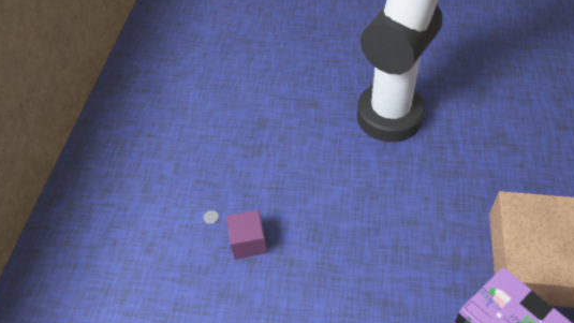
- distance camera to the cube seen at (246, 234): 73.8 cm
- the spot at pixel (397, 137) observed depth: 86.7 cm
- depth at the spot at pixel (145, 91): 97.7 cm
